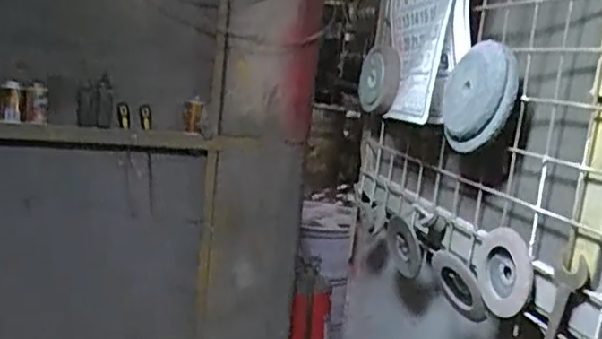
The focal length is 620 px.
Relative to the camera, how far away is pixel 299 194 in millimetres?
1611

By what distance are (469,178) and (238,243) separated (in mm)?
833

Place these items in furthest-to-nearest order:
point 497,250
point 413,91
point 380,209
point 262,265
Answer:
point 262,265 > point 380,209 > point 413,91 > point 497,250

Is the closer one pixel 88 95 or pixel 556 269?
pixel 556 269

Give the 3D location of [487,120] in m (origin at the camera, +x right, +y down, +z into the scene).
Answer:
(0.207, -0.054, 0.684)

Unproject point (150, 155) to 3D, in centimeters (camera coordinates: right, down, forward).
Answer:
(-37.1, -3.4, 152.9)

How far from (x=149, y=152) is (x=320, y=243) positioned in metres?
0.958

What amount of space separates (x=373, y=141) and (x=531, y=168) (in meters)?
0.400

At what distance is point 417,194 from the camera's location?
92.0cm

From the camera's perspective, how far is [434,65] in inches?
30.31

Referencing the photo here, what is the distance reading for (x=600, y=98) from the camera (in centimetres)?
57.1

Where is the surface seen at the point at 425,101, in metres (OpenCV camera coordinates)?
(0.158, -0.086, 0.789)

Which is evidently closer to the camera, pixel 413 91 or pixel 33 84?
pixel 413 91

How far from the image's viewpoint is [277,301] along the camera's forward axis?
163.6cm

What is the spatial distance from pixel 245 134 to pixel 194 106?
0.145 meters

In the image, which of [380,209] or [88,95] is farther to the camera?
[88,95]

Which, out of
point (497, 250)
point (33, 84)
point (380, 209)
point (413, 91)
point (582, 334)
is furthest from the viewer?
point (33, 84)

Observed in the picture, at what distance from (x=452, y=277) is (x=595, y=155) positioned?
246 mm

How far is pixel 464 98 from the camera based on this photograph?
729 mm

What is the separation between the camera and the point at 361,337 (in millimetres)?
1141

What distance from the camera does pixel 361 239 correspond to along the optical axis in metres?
1.129

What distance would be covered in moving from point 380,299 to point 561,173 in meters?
0.503

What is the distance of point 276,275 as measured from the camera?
1.610 metres
